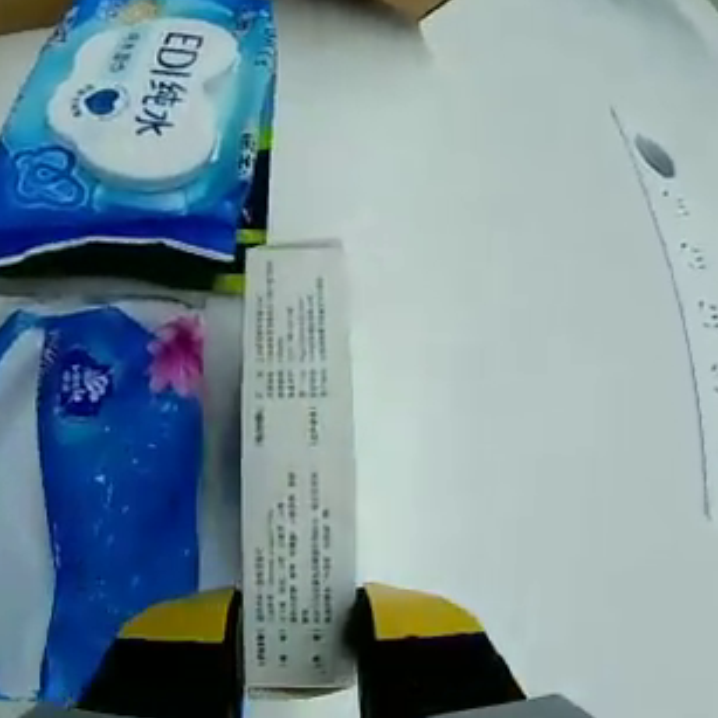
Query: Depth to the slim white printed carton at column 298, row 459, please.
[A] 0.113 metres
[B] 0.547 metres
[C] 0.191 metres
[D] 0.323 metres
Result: A
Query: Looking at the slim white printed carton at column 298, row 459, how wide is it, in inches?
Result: 1.0 inches
